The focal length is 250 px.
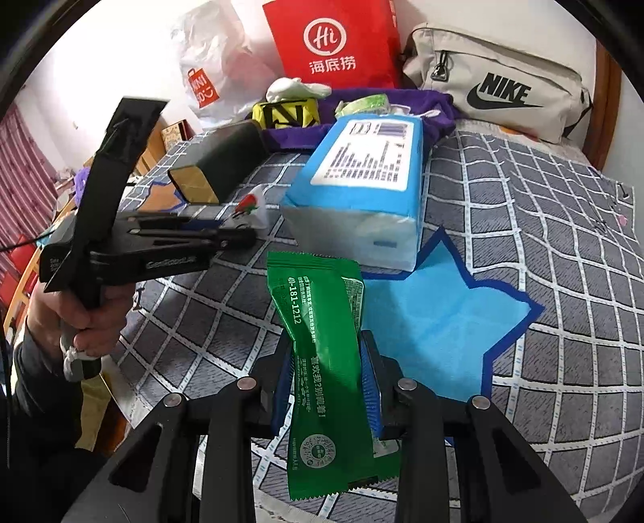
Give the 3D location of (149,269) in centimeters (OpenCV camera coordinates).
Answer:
(-10.0, -0.2, 11.4)

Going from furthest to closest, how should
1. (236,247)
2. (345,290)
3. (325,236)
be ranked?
(236,247)
(325,236)
(345,290)

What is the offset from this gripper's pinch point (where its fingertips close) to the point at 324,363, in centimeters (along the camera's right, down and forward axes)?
(-0.2, 0.3, -2.7)

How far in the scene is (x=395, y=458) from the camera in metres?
0.082

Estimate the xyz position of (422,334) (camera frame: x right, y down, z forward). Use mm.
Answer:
(58, 37, 139)

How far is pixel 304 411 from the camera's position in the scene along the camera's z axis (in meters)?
0.090

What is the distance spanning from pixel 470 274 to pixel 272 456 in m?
0.174

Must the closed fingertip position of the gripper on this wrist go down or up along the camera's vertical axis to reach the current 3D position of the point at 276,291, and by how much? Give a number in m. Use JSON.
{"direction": "up", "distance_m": 0.028}

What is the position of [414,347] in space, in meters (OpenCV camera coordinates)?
(0.052, 0.044, 0.136)

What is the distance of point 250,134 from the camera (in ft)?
0.912

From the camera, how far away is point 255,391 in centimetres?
7.3

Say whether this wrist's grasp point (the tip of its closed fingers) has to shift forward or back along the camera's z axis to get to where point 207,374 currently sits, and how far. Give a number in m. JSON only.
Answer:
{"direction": "forward", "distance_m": 0.024}

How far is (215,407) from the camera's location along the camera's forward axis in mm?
62

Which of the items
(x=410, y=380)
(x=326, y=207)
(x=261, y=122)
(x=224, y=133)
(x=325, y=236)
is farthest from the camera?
(x=261, y=122)

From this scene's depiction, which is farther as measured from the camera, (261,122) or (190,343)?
(261,122)

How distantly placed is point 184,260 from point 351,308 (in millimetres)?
101

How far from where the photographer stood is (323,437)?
3.33 inches

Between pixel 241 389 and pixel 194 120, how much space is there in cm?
98.9

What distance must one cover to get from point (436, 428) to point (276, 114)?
41.6 centimetres

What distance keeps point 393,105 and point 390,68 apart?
0.089 meters

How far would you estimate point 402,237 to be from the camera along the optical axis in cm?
14.4

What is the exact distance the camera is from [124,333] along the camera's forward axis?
186 mm

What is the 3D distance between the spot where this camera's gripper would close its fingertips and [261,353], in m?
0.056

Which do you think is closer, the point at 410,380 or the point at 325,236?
the point at 410,380

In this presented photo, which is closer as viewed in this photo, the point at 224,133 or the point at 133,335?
the point at 133,335

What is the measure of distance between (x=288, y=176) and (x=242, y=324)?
0.186m

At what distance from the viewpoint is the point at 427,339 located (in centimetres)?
13.7
